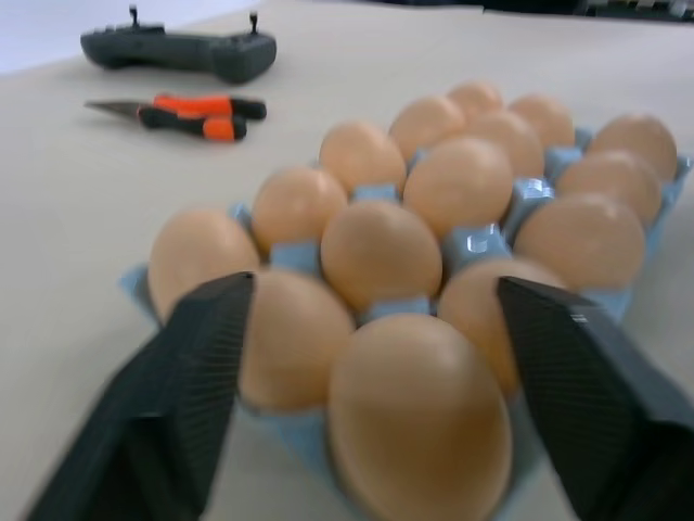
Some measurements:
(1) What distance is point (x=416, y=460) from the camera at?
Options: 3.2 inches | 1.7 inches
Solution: 3.2 inches
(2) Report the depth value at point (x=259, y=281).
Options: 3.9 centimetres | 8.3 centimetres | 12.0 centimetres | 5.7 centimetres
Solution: 12.0 centimetres
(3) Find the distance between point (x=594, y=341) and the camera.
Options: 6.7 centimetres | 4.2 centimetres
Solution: 6.7 centimetres
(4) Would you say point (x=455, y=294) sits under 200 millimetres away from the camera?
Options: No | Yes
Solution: Yes
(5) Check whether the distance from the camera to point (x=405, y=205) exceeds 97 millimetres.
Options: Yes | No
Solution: Yes
